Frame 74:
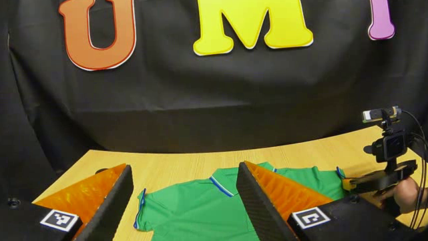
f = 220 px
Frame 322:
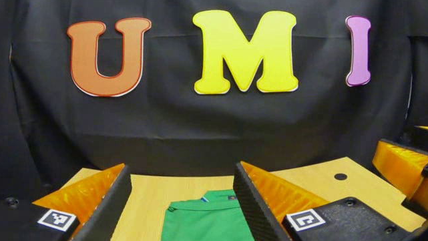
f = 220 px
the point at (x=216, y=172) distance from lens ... 737 mm.
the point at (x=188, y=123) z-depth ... 668 mm.
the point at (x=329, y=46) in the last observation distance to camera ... 635 mm.
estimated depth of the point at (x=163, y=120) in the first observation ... 641 mm.
